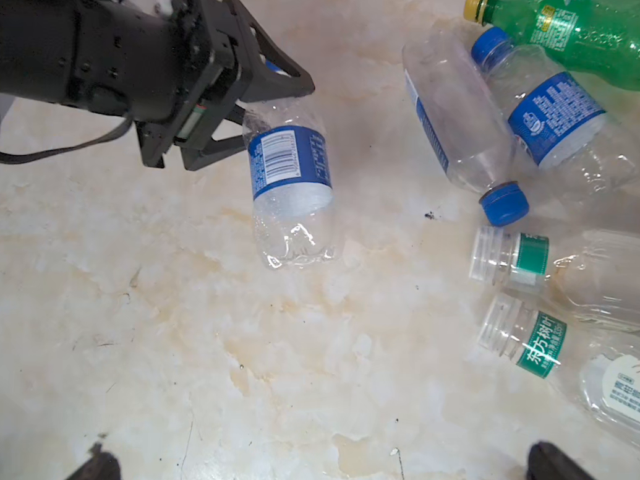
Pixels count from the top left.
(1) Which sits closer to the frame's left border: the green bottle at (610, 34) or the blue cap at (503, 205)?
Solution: the blue cap
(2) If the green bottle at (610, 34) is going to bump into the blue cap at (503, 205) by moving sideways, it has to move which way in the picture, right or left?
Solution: left
